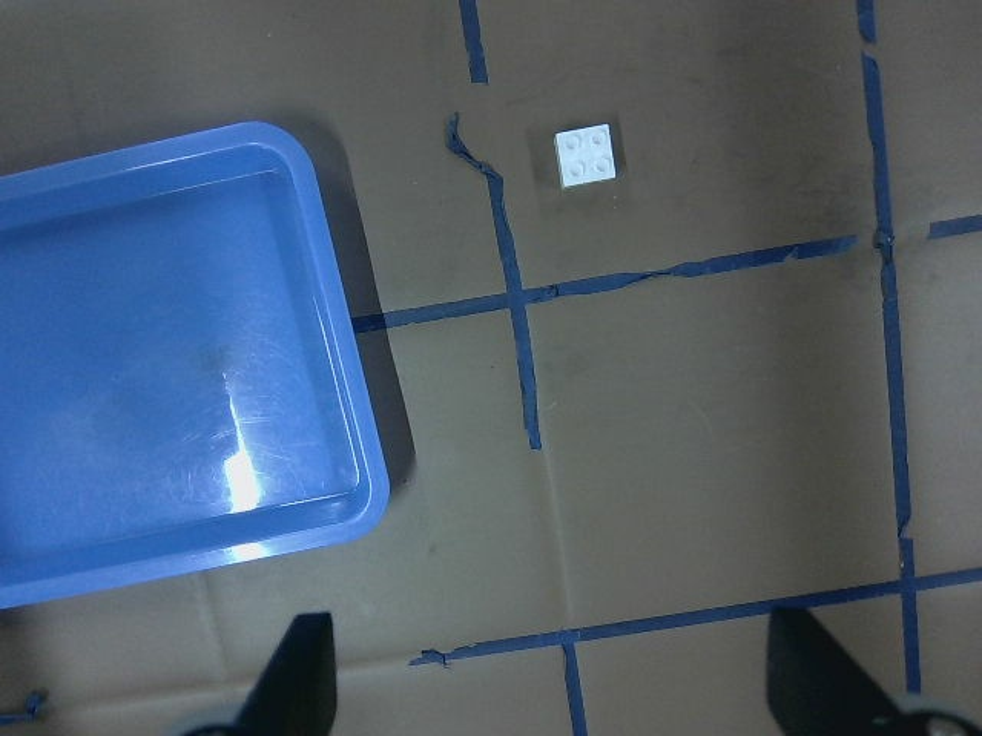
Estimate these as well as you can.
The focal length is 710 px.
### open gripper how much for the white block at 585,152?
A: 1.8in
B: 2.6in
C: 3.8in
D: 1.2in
D

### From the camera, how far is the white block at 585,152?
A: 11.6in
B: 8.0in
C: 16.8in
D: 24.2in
C

